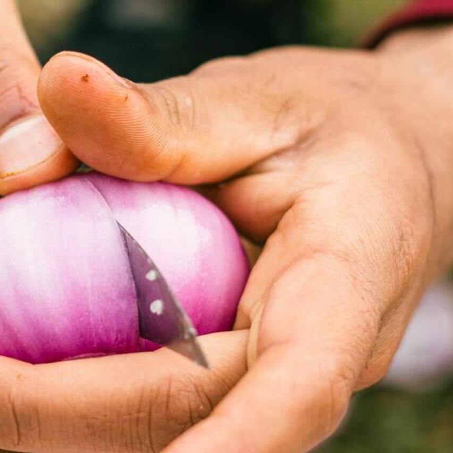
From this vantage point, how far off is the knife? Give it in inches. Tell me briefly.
Somewhere near 9.9 in.
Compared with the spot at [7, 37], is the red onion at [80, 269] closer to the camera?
Yep.
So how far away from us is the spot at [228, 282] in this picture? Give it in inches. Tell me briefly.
Maybe 11.1 in.
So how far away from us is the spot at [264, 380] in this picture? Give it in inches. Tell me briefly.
Maybe 9.2 in.
